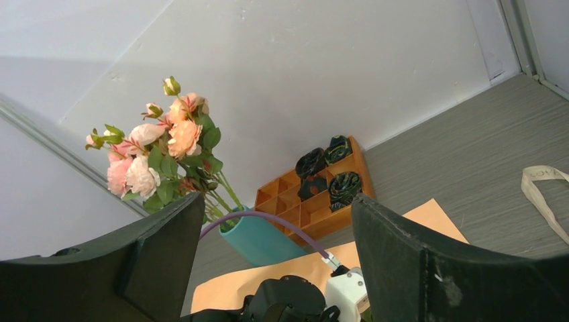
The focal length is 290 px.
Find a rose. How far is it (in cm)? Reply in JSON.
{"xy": [143, 178], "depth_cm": 45.6}
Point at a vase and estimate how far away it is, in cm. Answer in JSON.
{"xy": [264, 245], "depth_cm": 53.9}
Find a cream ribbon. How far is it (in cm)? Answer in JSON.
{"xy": [538, 172], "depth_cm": 44.2}
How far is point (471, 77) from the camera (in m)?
0.670
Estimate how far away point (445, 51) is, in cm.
64.5
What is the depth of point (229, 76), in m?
0.740
